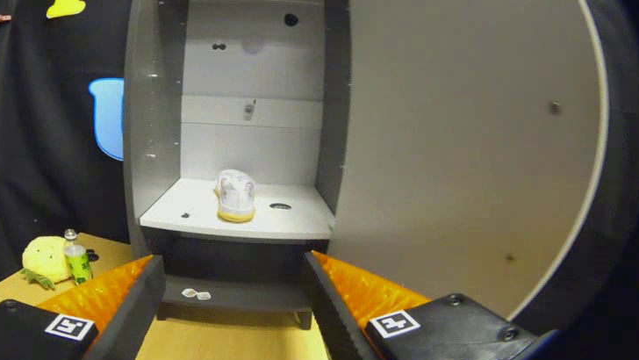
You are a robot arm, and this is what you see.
Input: Distance of the surface at x=279, y=69 from the lens? Give it in centimetres. Number only.
Output: 64.2
Input: Which is the closer of the two, the surface at x=246, y=31 or the surface at x=399, y=69?
Output: surface at x=399, y=69
Input: Calculate the distance from the surface at x=279, y=69 to the surface at x=179, y=133. Give it in centimetres. Number only.
Output: 30.3
Input: From the camera's point of view, which is nearer: the surface at x=312, y=134 or the surface at x=143, y=7?
Output: surface at x=143, y=7
